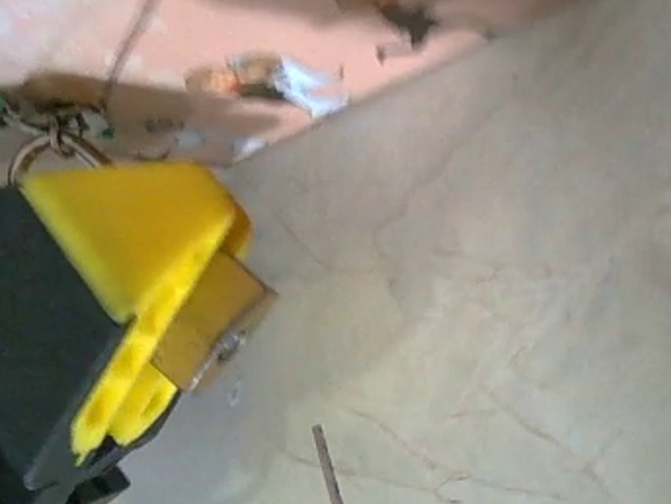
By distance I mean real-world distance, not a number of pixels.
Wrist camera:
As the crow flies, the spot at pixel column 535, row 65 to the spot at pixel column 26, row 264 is 0.103 meters.
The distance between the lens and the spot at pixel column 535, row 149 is 0.148 meters.
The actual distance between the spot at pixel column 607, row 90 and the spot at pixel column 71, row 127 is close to 0.120 meters.
